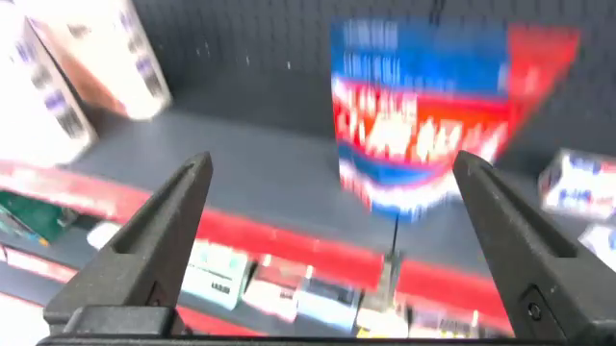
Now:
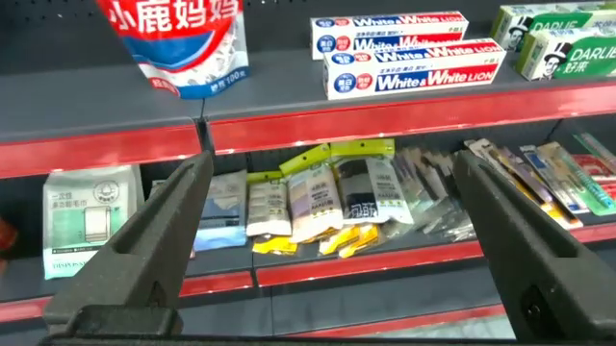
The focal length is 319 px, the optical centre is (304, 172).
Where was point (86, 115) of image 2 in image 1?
[268, 202]
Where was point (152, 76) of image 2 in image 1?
[348, 176]
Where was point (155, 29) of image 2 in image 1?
[384, 150]
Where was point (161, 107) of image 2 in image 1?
[347, 217]
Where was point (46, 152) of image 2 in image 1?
[221, 229]
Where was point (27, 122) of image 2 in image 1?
[213, 190]
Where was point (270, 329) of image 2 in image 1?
out of view
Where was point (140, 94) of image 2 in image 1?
[325, 189]
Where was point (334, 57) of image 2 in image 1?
[611, 246]
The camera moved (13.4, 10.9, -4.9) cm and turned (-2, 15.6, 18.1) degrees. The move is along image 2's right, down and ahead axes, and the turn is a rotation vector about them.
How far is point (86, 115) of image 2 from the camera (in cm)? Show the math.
Same point in image 1: (268, 202)
Lens distortion: small
With the camera's turn undone = (268, 202) rotated by (2, -15.6, -18.1) degrees = (187, 217)
Disparity in y = 217 − 115 = 102 px
Pixels from centre = 217 − 172 = 45 px
Depth = (focal length × move down − pixels from centre × move ahead) ÷ disparity = (319 × 10.9 − 45 × (-4.9)) ÷ 102 = (3477.1 − (-220.5)) ÷ 102 = 3697.6 ÷ 102 = 36.3 cm
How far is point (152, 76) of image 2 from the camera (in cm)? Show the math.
Same point in image 1: (348, 176)
Lens distortion: small
With the camera's turn undone = (348, 176) rotated by (2, -15.6, -18.1) degrees = (259, 165)
Disparity in x = 259 − 152 = 107 px
Pixels from centre = 259 − 304 = -45 px
Depth = (focal length × move right − pixels from centre × move ahead) ÷ disparity = (319 × 13.4 − (-45) × (-4.9)) ÷ 107 = (4274.6 − 220.5) ÷ 107 = 4054.1 ÷ 107 = 37.9 cm
